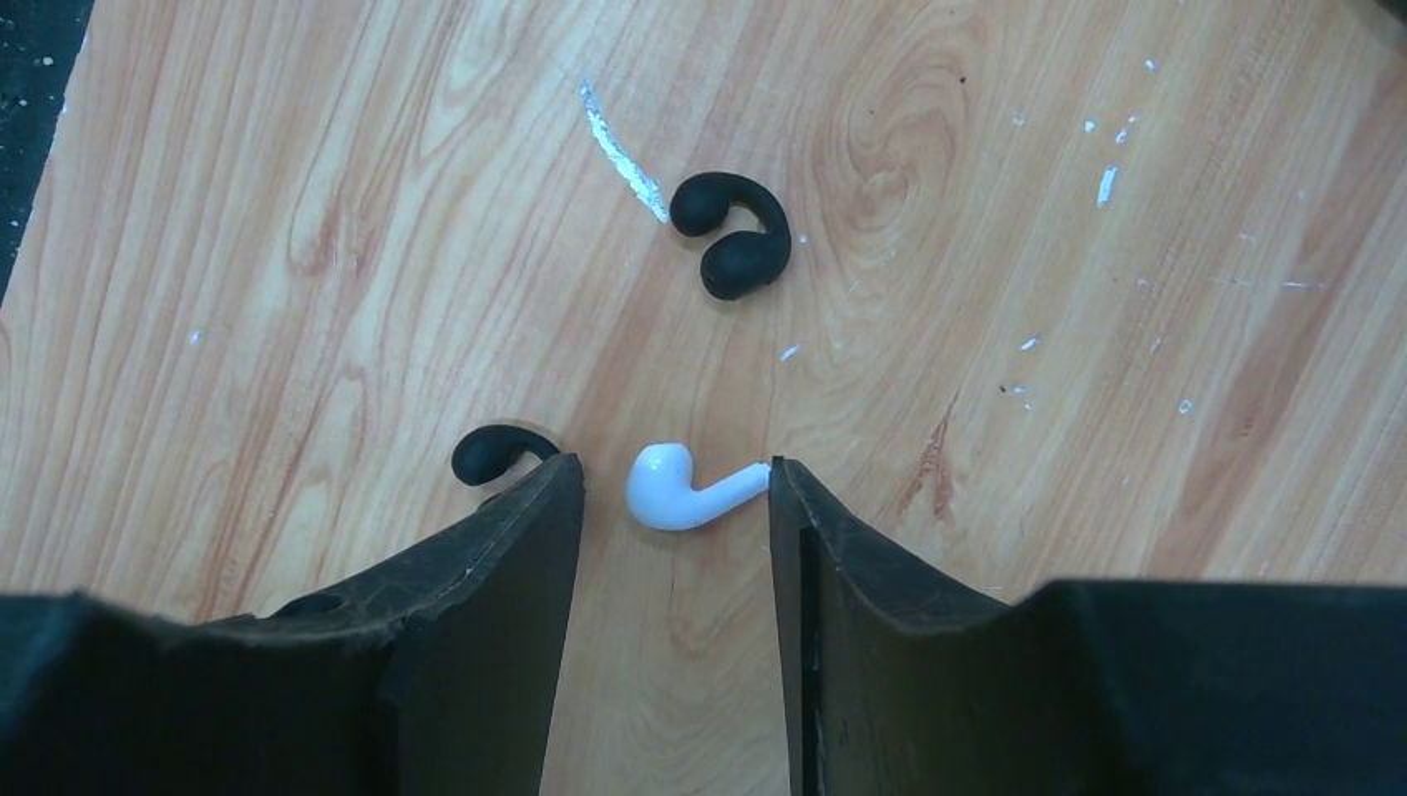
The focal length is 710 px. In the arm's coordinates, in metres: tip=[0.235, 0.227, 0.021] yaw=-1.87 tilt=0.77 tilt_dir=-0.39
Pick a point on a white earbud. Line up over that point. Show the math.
White earbud: pixel (666, 504)
Where the gripper would land: (666, 471)
Gap right in the picture ≈ 0.000 m
Gap up in the picture ≈ -0.007 m
Picture right, in the arm's axes = (cos(yaw), sin(yaw)) = (cos(-1.87), sin(-1.87)) = (-0.295, -0.956)
Picture up, in the arm's axes = (-sin(yaw), cos(yaw)) = (0.956, -0.295)
Move = gap right × picture right + gap up × picture up = 0.000 × (-0.295, -0.956) + (-0.007) × (0.956, -0.295) = (-0.007, 0.002) m
New position = tip + move = (0.235, 0.227) + (-0.007, 0.002) = (0.228, 0.229) m
Distance to move = √((-0.007)² + 0.002²) = 0.007 m
Lined up before the move (within 0.02 m)? 0.007 < 0.02, so yes
